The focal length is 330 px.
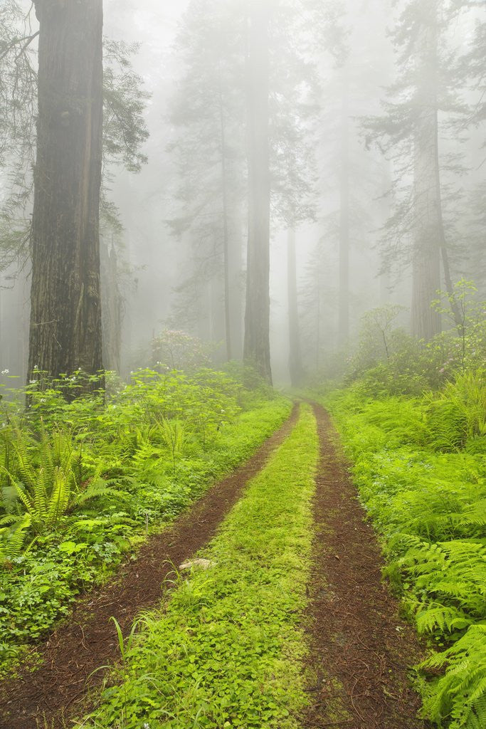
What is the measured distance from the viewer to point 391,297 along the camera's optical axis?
102ft

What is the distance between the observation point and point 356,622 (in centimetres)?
224

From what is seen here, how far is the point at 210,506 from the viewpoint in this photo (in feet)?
13.2

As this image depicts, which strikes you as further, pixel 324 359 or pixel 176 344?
pixel 324 359

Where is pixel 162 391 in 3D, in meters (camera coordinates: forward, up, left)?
(6.09, -0.50, 1.47)

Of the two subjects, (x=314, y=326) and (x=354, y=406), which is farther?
(x=314, y=326)

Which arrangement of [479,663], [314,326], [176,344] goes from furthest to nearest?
[314,326] > [176,344] > [479,663]

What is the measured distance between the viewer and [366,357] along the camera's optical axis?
567 inches

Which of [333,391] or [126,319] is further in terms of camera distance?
[126,319]

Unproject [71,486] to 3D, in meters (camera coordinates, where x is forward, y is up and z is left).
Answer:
(3.64, -1.33, 1.87)

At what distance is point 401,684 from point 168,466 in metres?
3.37

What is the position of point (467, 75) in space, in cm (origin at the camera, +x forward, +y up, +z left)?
(1222, 1056, -820)

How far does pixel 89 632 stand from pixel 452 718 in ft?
6.86

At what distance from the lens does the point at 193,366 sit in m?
15.4

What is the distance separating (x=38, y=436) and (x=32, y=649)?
3.37 m

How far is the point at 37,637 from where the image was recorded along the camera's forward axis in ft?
6.98

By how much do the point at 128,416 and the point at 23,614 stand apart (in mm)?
3185

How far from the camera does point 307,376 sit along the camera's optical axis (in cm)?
2391

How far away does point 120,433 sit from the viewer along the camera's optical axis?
4.92m

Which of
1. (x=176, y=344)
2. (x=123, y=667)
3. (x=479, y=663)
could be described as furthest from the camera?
(x=176, y=344)

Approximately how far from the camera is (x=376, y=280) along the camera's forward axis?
110 feet

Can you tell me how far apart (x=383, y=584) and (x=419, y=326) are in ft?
39.9

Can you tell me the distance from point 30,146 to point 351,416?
10.3 m
